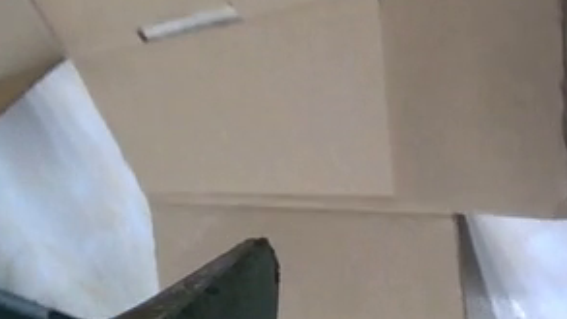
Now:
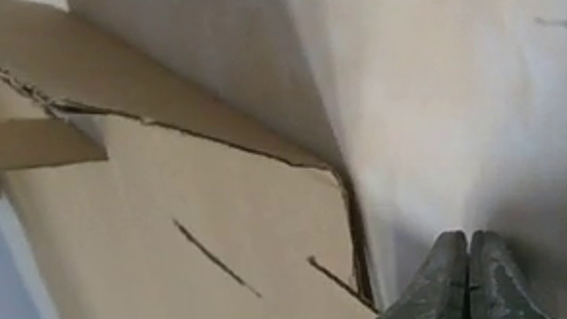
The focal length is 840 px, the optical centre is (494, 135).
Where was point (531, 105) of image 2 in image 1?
out of view
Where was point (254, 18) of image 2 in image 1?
out of view
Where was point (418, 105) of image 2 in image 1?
out of view
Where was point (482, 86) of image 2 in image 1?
out of view
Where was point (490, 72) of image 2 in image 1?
out of view
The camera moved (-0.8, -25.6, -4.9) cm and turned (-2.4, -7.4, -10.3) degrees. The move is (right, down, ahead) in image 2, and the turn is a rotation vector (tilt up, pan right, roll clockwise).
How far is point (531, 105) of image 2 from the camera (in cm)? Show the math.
Match in image 1: out of view, so can't triangulate
Estimated depth ≈ 12.7 cm
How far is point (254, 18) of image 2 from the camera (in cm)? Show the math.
Match in image 1: out of view, so can't triangulate
Estimated depth ≈ 18.6 cm
